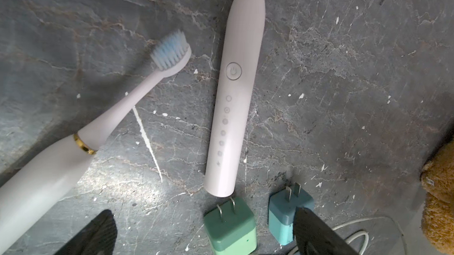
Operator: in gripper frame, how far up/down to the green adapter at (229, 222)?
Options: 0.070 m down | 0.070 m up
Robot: 0.070 m down
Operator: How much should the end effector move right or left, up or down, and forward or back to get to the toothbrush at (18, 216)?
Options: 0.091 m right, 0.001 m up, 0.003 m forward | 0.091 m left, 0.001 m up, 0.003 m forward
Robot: 0.091 m left, 0.001 m up, 0.003 m forward
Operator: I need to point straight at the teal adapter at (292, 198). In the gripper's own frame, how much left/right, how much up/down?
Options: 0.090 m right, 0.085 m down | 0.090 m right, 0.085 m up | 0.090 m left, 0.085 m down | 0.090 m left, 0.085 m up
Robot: 0.090 m right, 0.085 m down
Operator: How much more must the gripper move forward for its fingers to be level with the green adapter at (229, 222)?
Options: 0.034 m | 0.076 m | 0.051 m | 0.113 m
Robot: 0.051 m
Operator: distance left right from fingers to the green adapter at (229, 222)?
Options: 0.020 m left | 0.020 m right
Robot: 0.020 m right
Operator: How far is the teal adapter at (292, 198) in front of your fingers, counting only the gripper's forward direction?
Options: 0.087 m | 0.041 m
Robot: 0.087 m
